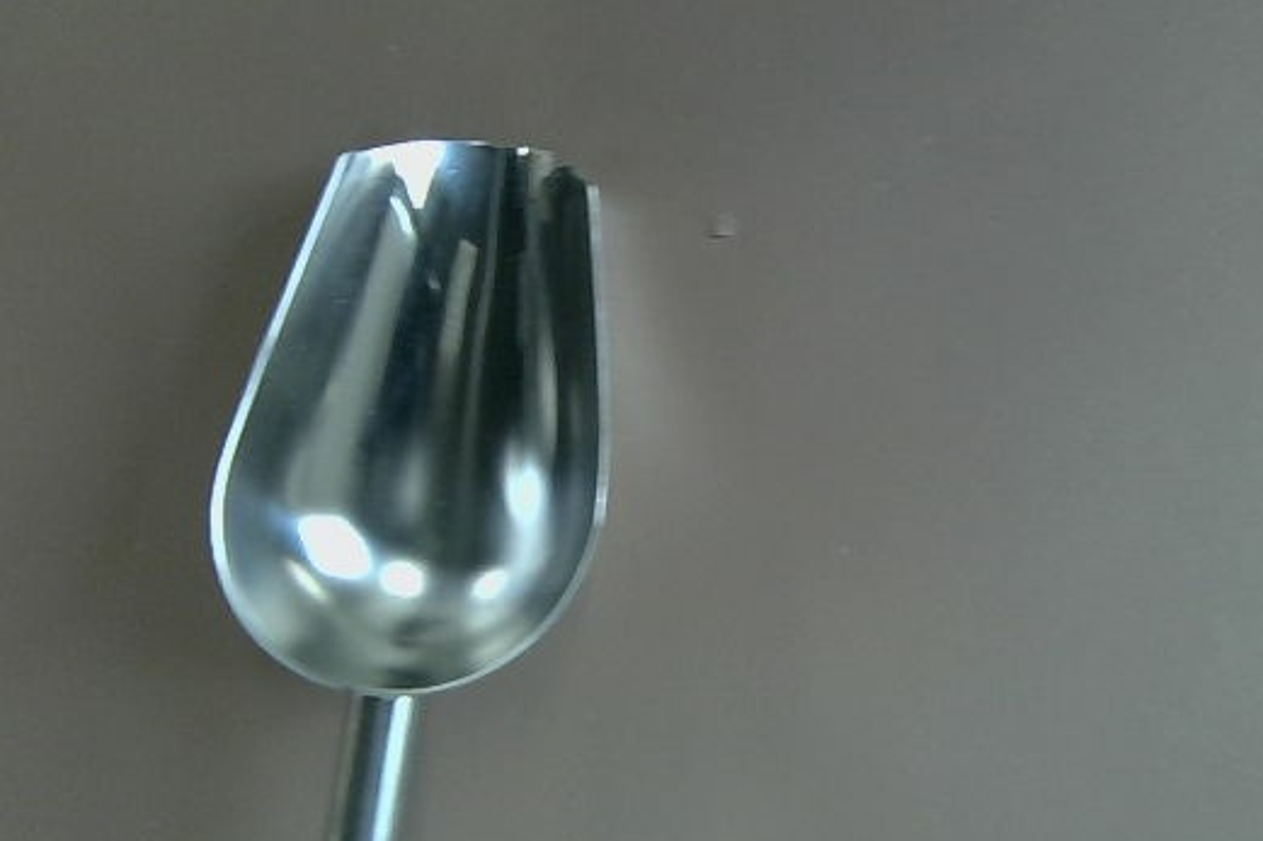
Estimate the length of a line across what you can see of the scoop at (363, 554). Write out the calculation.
Actual size ≈ 9.7 cm
Endpoints: (212, 498), (550, 624)
Size in the image = √((550 − 212)² + (624 − 498)²) = 361 px
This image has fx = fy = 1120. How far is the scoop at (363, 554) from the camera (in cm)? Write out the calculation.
Depth = focal length × actual size ÷ size in the image = 1120 × 9.7 ÷ 361 = 30.1 cm
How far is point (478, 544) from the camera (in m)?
0.31
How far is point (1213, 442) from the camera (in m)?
0.31
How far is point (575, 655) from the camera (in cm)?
31.8
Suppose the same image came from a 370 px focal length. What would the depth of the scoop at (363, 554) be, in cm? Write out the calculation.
Depth = focal length × actual size ÷ size in the image = 370 × 9.7 ÷ 361 = 9.9 cm
